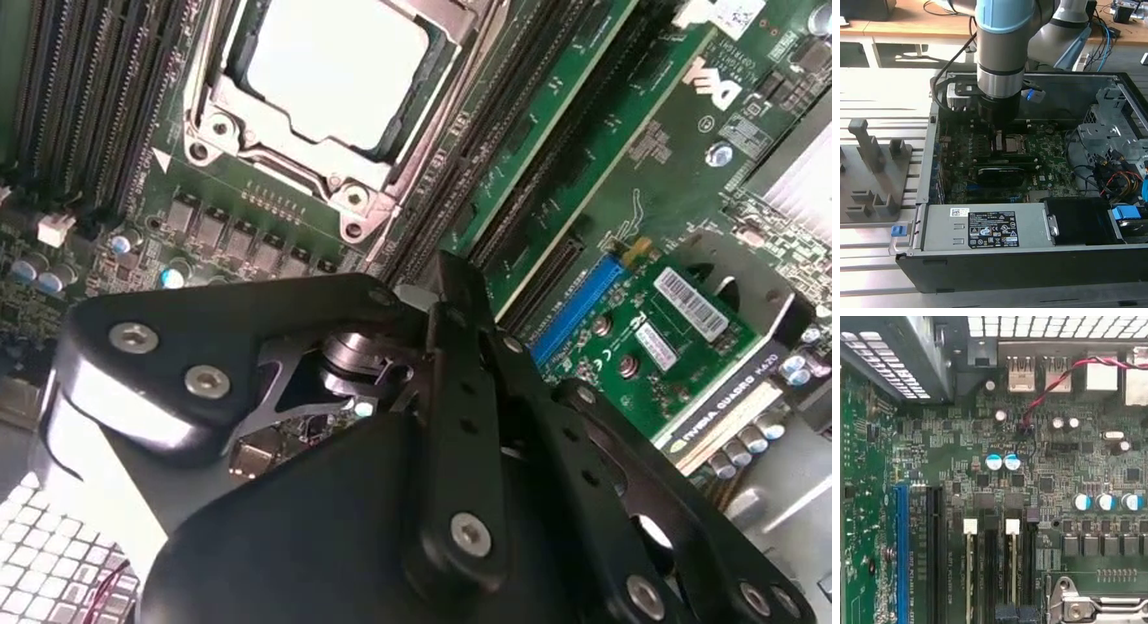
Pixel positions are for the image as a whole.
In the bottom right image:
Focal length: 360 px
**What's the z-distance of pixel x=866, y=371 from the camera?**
0.125 m.

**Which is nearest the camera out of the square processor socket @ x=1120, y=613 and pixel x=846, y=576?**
Pixel x=846, y=576.

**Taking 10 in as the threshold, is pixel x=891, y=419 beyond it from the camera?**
No.

